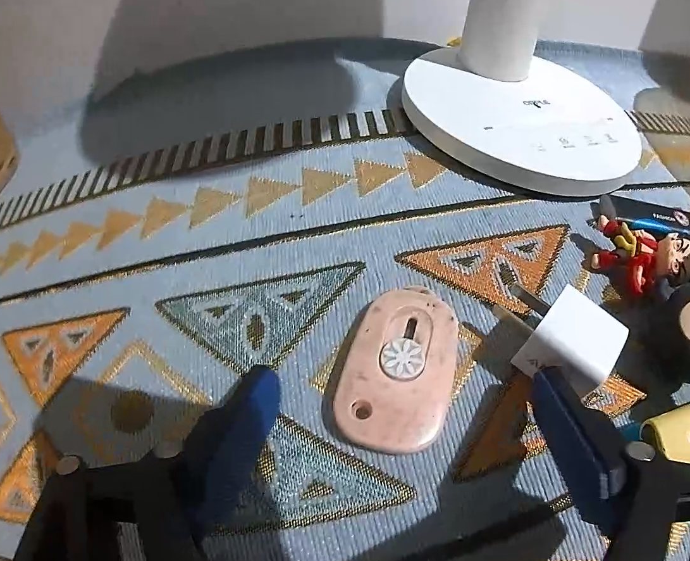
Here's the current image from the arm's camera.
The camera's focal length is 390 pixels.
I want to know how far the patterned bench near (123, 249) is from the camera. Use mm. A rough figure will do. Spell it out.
one hundred sixty-three millimetres

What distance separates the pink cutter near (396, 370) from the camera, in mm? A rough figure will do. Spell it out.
one hundred sixteen millimetres

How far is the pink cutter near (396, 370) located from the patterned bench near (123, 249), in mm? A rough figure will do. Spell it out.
one hundred thirty-six millimetres

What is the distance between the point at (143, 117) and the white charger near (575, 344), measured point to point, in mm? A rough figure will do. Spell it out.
two hundred seventy-five millimetres

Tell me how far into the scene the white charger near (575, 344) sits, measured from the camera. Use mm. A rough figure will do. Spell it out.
one hundred millimetres

